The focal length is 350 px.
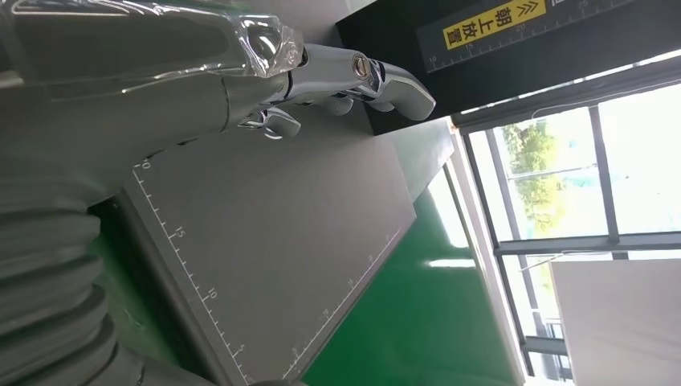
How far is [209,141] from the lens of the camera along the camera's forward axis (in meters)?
0.25
